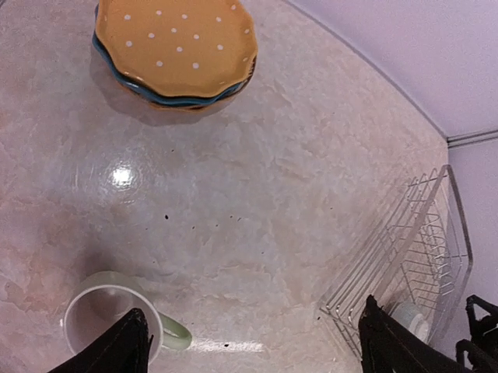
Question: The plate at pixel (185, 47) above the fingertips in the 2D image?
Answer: yep

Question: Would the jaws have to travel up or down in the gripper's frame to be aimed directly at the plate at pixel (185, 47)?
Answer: up

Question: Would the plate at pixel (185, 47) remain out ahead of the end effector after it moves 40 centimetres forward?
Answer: nope

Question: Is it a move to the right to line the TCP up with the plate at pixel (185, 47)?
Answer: nope

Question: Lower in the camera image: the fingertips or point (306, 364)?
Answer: point (306, 364)

